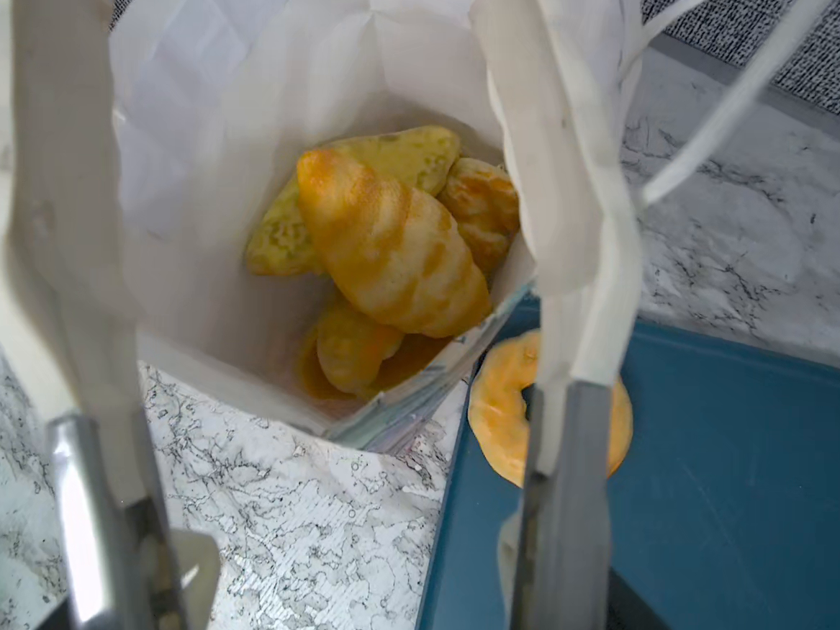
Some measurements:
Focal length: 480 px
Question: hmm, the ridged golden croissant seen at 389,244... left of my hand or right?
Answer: right

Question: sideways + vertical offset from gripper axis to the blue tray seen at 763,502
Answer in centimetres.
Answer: Move the gripper 26.2 centimetres right and 17.7 centimetres down.

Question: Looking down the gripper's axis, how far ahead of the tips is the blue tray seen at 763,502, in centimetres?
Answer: The blue tray seen at 763,502: 14.8 centimetres.

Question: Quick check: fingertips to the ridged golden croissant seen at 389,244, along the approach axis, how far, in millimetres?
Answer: Something like 156 millimetres.

